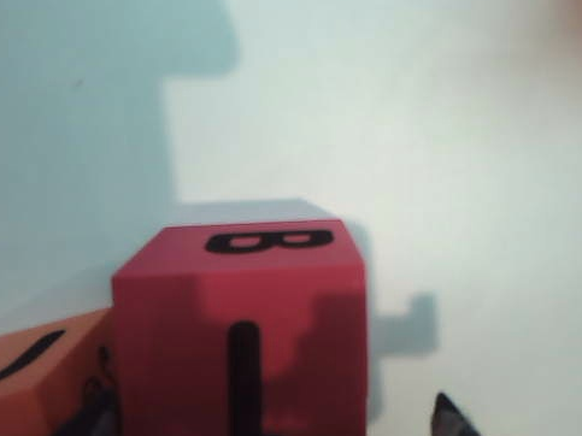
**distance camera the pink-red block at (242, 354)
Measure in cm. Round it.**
~11 cm

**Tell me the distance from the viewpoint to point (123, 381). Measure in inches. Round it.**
~4 in

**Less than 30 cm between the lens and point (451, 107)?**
yes

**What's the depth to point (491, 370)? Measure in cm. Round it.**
~17 cm

